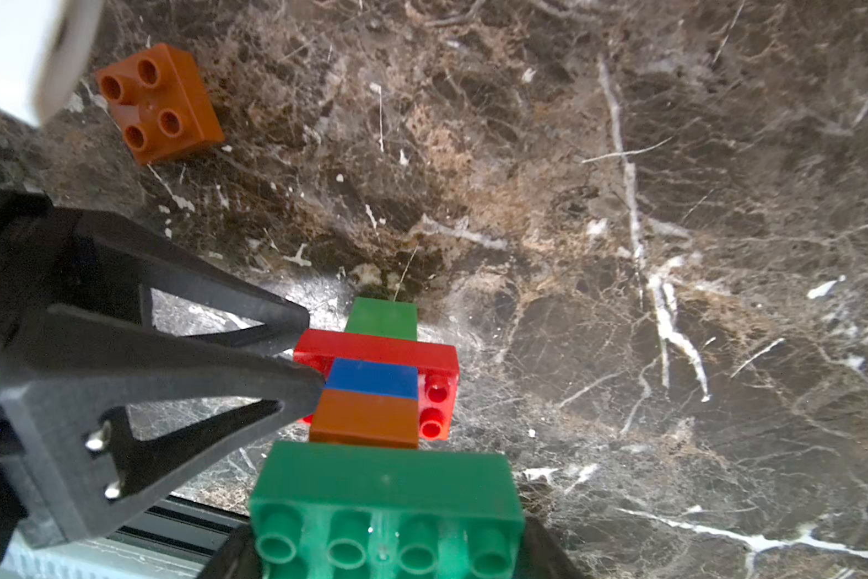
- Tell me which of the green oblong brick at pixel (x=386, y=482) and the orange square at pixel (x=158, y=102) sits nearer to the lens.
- Pretty sure it's the green oblong brick.
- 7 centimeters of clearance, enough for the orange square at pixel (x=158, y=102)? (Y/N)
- Y
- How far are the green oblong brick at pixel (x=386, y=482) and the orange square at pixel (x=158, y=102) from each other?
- The distance is about 6.1 inches.
